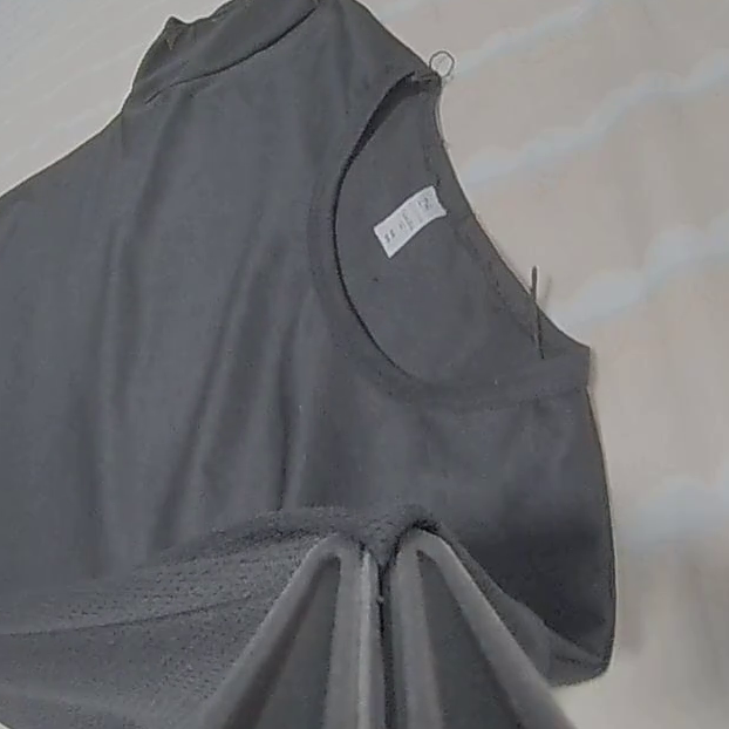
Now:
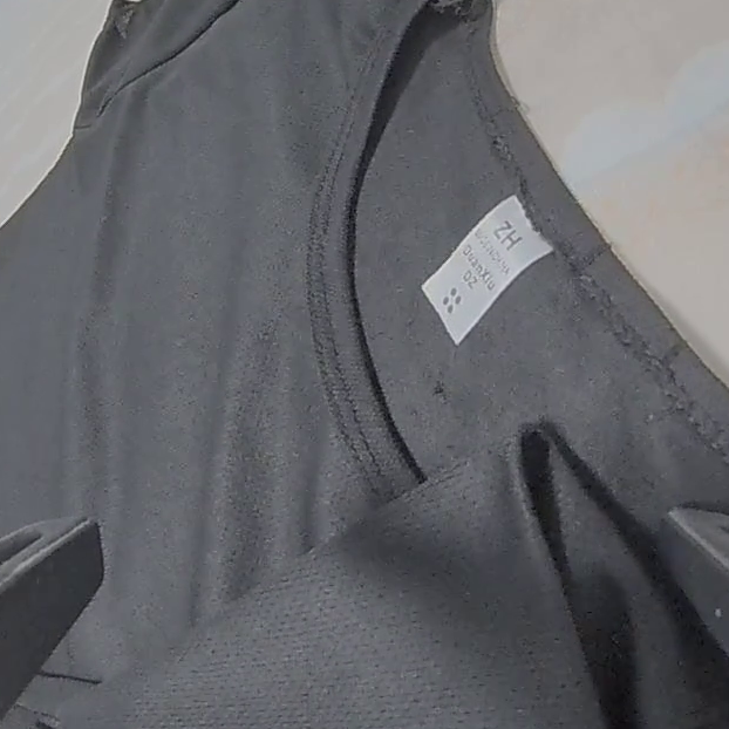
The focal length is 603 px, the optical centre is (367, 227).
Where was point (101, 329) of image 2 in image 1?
[145, 243]
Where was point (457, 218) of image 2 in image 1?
[399, 196]
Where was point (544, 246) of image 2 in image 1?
[442, 211]
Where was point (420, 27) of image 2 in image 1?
[397, 89]
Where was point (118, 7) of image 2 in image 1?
[173, 23]
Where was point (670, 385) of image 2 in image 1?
[490, 277]
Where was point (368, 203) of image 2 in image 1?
[350, 182]
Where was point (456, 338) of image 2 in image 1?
[390, 255]
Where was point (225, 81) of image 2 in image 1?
[261, 97]
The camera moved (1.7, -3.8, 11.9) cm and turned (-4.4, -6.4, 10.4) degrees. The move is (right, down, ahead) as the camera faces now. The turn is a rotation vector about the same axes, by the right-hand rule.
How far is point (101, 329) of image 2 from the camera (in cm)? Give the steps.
Match in image 1: (145, 243)
Lens distortion: too large to triangulate
Estimated depth ≈ 22.5 cm
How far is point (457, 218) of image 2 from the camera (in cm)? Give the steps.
Match in image 1: (399, 196)
Lens distortion: small
With the camera's turn undone = (399, 196) rotated by (4.4, 6.4, -10.4) degrees = (457, 137)
Parallax in y = 137 − 218 = -81 px
Pixels from centre = 137 − 227 = -90 px
Depth = (focal length × move down − pixels from centre × move ahead) / parallax = (603 × (-3.8) − (-90) × 11.9) / (-81) = (-2291.4 − (-1071)) / (-81) = -1220.4 / (-81) = 15.1 cm
